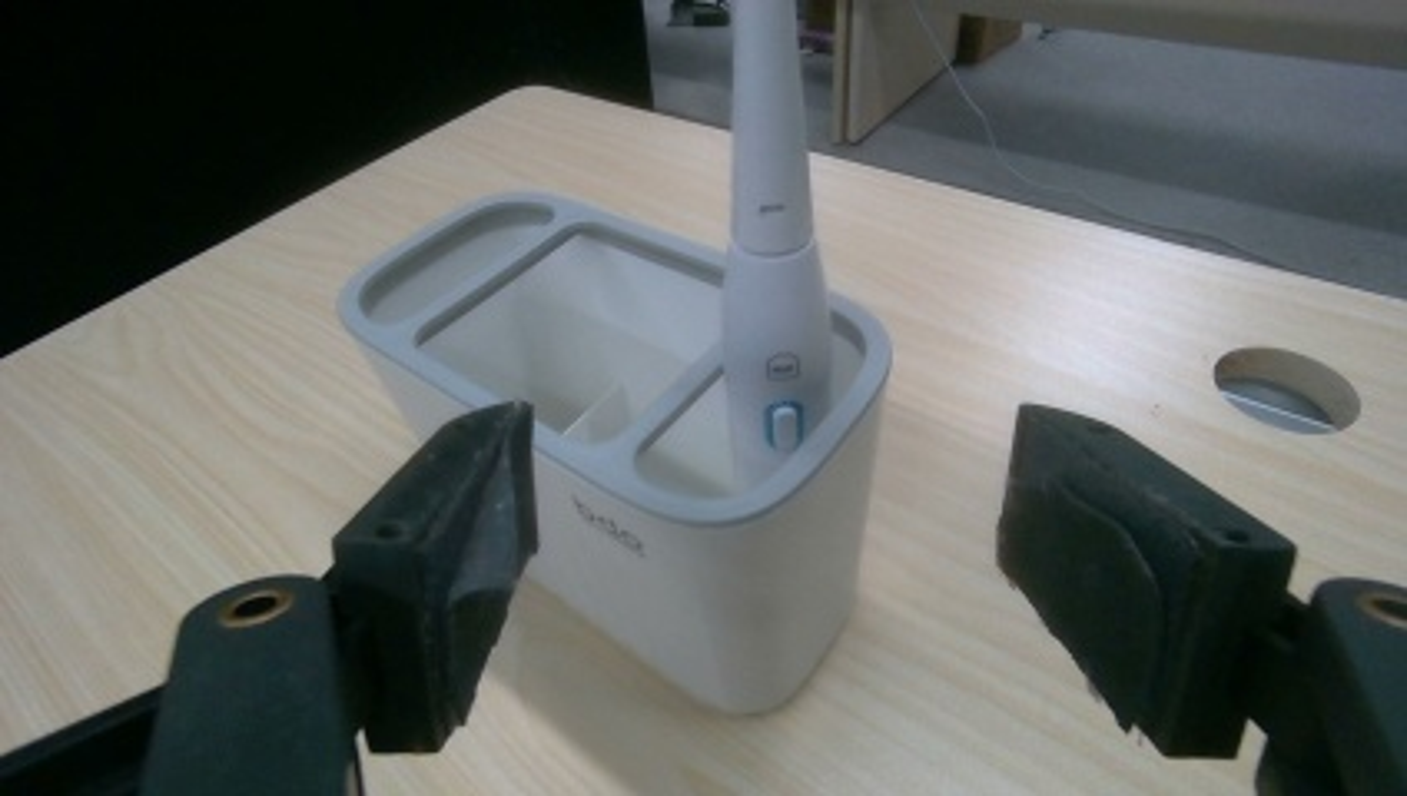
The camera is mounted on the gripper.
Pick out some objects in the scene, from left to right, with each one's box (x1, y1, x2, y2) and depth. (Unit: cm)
- white toothbrush holder: [338, 196, 893, 713]; 25.6 cm
- white electric toothbrush: [723, 0, 833, 488]; 14.6 cm

